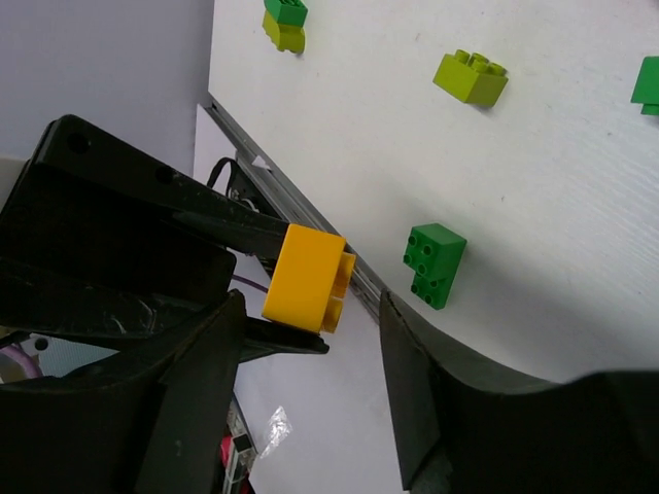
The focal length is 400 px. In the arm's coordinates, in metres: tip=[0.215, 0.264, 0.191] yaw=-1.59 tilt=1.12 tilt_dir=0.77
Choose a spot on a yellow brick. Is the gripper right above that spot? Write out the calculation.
Yellow brick: at (310, 282)
Going straight down, the gripper lands at: (559, 249)
Gap right in the picture ≈ 0.013 m, ignoring height (the point only appears left of the landing spot because of the viewpoint)
Gap up in the picture ≈ 0.010 m, ignoring height (the point only appears below the landing spot because of the viewpoint)
Picture right, in the arm's axes = (cos(yaw), sin(yaw)) = (cos(-1.59), sin(-1.59)) = (-0.019, -1.000)
Picture up, in the arm's axes = (-sin(yaw), cos(yaw)) = (1.000, -0.019)
Move = gap right × picture right + gap up × picture up = 0.013 × (-0.019, -1.000) + 0.010 × (1.000, -0.019) = (0.010, -0.013) m
New position = tip + move = (0.215, 0.264) + (0.010, -0.013) = (0.225, 0.251) m
Length of the move = √(0.010² + (-0.013)²) = 0.016 m
Lined up (within 0.02 m)? 0.016 < 0.02, so yes
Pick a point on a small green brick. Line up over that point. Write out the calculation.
Small green brick: at (291, 15)
Going straight down, the gripper lands at: (559, 249)
Gap right in the picture ≈ -0.287 m
Gap up in the picture ≈ 0.208 m
Picture right, in the arm's axes = (cos(yaw), sin(yaw)) = (cos(-1.59), sin(-1.59)) = (-0.019, -1.000)
Picture up, in the arm's axes = (-sin(yaw), cos(yaw)) = (1.000, -0.019)
Move = gap right × picture right + gap up × picture up = -0.287 × (-0.019, -1.000) + 0.208 × (1.000, -0.019) = (0.213, 0.283) m
New position = tip + move = (0.215, 0.264) + (0.213, 0.283) = (0.428, 0.547) m
Length of the move = √(0.213² + 0.283²) = 0.354 m
Lined up before moving (within 0.02 m)? 0.354 ≥ 0.02, so no
